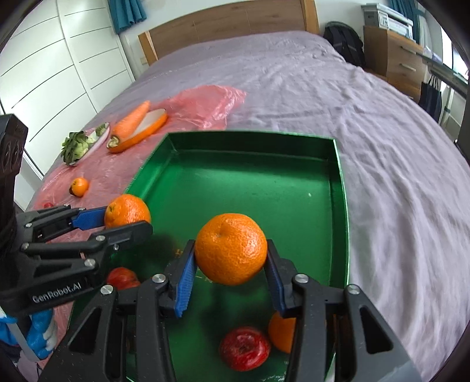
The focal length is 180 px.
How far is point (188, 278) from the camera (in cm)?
8.5
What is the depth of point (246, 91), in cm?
38.1
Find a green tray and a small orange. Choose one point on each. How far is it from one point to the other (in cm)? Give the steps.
Green tray: pixel (284, 181), depth ≈ 18.6 cm
Small orange: pixel (231, 247), depth ≈ 9.1 cm
Offset in the image plane ≈ 7.2 cm
Depth offset = 18.6 − 9.1 = 9.5 cm
Distance = √(offset in the image plane² + depth offset²) = √(7.2² + 9.5²) = 11.9 cm
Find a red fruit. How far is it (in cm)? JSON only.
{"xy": [245, 348], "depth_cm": 7.7}
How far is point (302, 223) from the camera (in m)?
0.152
